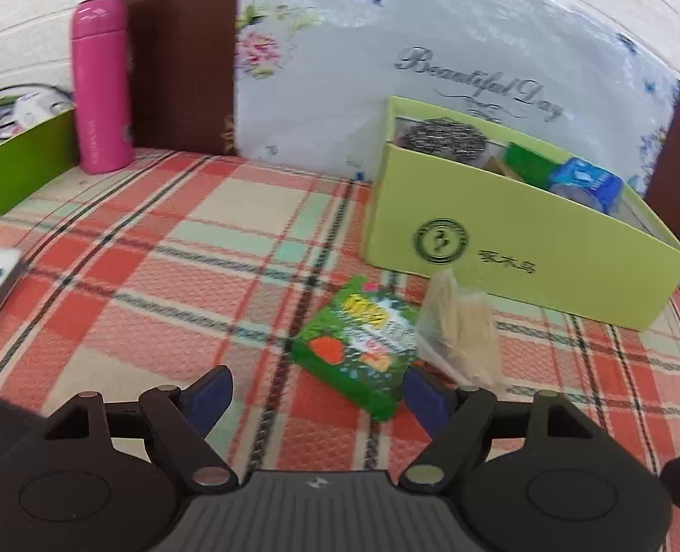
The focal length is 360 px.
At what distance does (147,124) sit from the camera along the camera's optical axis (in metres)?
0.358

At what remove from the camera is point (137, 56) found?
12.05 inches

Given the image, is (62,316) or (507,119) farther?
(507,119)

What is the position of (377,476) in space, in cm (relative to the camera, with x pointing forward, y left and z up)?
(6.0, -0.7, -3.8)

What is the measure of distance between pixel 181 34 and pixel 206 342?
0.323m

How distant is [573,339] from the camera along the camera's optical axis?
228mm

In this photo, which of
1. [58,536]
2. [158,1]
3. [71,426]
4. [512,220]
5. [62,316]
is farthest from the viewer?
[158,1]

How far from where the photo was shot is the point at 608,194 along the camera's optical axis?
226 mm

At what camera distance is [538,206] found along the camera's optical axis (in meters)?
0.198

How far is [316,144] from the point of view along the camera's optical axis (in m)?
0.357

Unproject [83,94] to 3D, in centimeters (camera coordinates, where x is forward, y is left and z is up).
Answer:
(26.3, 25.6, 18.8)

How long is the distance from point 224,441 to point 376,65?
322 mm

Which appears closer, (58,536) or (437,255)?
(58,536)

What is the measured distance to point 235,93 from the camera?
325 millimetres

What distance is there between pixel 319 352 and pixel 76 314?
147mm

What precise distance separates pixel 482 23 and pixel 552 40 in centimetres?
7.4

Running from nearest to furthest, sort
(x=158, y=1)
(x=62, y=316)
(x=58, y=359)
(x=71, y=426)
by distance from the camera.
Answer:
(x=71, y=426) → (x=58, y=359) → (x=62, y=316) → (x=158, y=1)

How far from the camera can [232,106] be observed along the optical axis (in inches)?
13.22

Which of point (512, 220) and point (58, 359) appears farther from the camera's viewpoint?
point (512, 220)

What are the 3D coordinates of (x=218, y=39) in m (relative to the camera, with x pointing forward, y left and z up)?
(0.291, 0.118, 0.240)

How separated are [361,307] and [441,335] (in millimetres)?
46

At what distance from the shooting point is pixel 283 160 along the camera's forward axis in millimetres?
372

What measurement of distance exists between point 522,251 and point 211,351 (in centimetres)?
20.3
